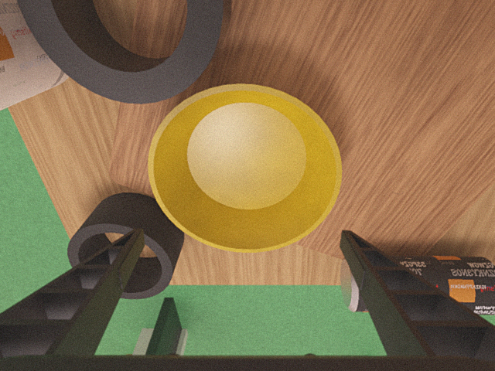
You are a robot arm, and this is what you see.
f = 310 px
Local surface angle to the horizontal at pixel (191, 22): 0 degrees
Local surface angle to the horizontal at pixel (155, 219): 90 degrees
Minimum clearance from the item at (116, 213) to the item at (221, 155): 0.021 metres
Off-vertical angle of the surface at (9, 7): 0 degrees
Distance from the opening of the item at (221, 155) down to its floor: 0.034 metres
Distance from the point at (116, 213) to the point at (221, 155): 0.104 metres
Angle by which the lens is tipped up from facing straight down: 32 degrees
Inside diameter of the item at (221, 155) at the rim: 0.139 metres
